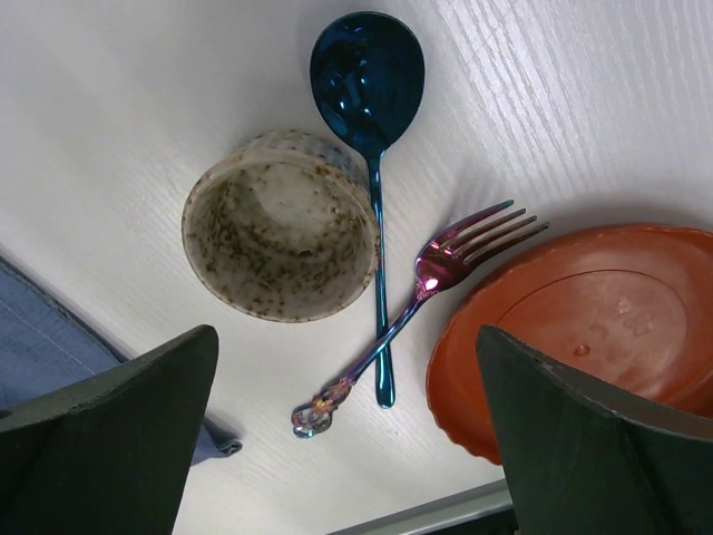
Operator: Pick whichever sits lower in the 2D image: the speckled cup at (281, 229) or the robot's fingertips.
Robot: the robot's fingertips
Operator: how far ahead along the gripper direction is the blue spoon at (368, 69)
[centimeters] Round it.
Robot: 6 centimeters
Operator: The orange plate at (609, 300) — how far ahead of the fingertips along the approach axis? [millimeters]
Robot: 47 millimeters
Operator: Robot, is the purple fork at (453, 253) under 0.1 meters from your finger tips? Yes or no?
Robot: yes
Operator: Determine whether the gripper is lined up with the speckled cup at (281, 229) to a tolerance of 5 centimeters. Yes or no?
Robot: yes
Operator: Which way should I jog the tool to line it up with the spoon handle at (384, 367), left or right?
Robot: right
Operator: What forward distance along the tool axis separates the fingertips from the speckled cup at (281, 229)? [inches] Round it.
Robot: 2 inches
